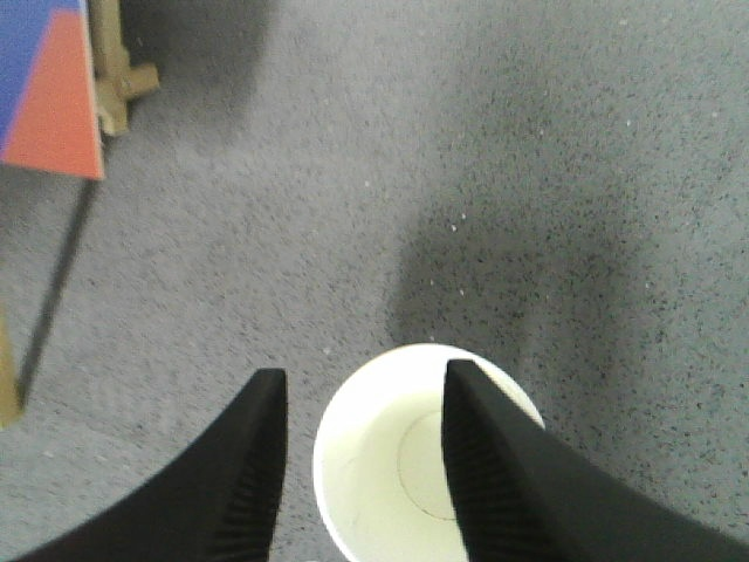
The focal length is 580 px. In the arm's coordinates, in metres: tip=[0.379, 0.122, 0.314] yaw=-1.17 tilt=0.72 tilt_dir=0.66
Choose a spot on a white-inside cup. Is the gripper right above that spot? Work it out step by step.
White-inside cup: pixel (406, 492)
Going straight down, the gripper lands at: (440, 429)
Error right in the picture ≈ -0.019 m
Error up in the picture ≈ -0.032 m
Picture right, in the arm's axes = (cos(yaw), sin(yaw)) = (cos(-1.17), sin(-1.17)) = (0.390, -0.921)
Picture up, in the arm's axes = (-sin(yaw), cos(yaw)) = (0.921, 0.390)
Move = error right × picture right + error up × picture up = -0.019 × (0.390, -0.921) + (-0.032) × (0.921, 0.390) = (-0.037, 0.005) m
Goal = tip + move = (0.379, 0.122) + (-0.037, 0.005) = (0.342, 0.127) m
Length of the move = √((-0.037)² + 0.005²) = 0.037 m
Lined up (within 0.02 m)? 0.037 ≥ 0.02, so no
